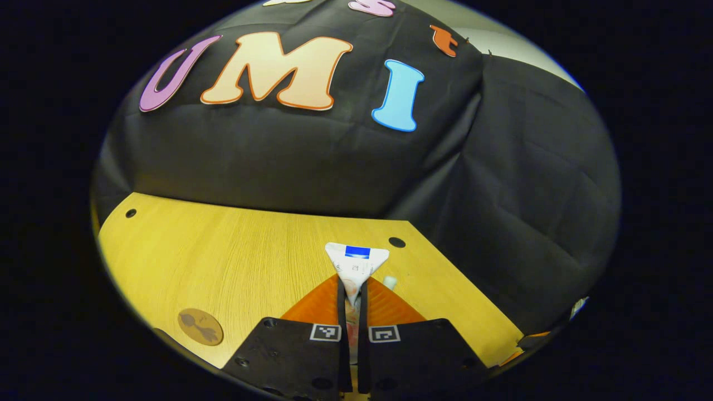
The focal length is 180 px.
d(point (415, 300), point (478, 179)) (inches): 22
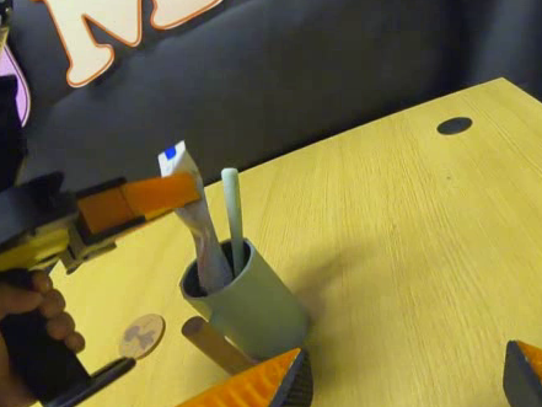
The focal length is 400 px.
d(point (127, 264), point (294, 82)) (inches): 19
